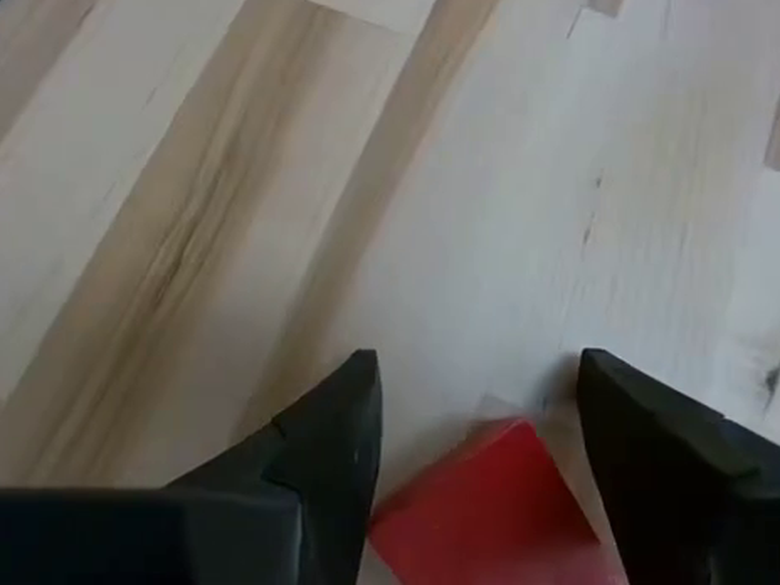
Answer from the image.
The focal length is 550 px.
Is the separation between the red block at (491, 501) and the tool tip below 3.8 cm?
yes
